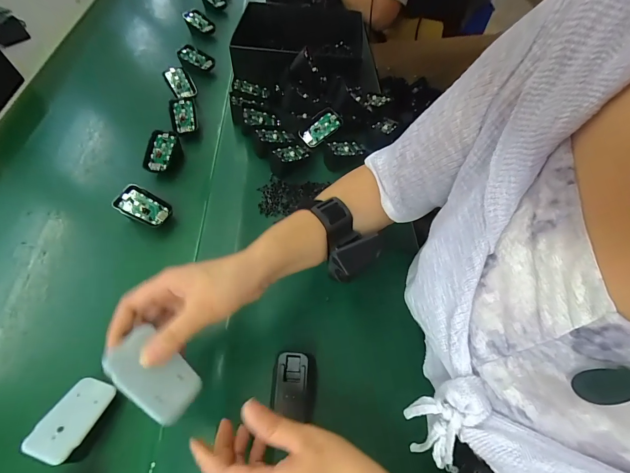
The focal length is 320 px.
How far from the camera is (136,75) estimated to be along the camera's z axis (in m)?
1.170

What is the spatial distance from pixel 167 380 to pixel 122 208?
0.891ft

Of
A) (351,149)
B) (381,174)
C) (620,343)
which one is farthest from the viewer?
(351,149)

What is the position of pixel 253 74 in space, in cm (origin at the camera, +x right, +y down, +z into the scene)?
(-11.3, -29.7, 57.9)

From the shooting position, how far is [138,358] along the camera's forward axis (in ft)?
0.803

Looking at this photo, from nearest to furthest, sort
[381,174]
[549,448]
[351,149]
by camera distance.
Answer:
1. [549,448]
2. [381,174]
3. [351,149]

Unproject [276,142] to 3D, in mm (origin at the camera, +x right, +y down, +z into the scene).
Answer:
(-61, -149, 502)

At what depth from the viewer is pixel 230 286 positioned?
270 mm

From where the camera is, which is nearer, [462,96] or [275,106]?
[462,96]

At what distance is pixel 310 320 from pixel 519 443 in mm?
231

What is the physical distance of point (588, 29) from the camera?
17.1cm

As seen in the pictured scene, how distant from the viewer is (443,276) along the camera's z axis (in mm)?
239

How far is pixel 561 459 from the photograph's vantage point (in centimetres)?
16.8

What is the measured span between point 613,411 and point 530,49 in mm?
209

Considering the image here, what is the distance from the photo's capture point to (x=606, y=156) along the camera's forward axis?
16.3cm

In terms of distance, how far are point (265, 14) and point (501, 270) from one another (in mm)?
657

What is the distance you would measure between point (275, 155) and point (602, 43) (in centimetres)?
37.5

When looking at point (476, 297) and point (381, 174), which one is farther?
point (381, 174)

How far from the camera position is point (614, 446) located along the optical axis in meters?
0.154

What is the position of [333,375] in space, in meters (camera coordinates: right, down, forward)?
(0.020, 0.154, 0.352)

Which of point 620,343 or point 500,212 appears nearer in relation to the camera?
point 620,343

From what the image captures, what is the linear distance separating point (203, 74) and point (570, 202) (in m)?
0.655

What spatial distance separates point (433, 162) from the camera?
0.924ft
